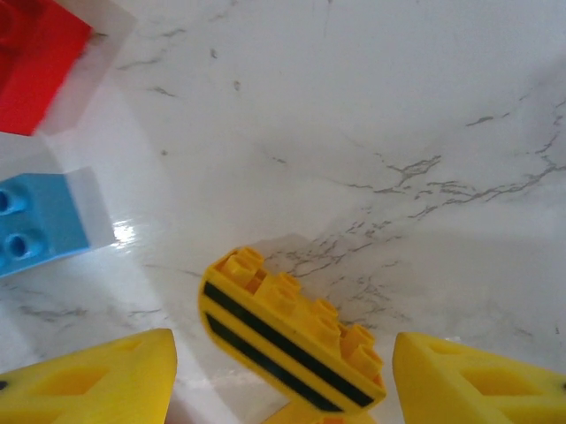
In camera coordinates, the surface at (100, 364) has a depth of 0.071m.
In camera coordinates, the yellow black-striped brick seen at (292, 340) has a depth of 0.100m.
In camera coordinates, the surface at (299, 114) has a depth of 0.125m.
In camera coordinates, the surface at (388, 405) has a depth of 0.130m.
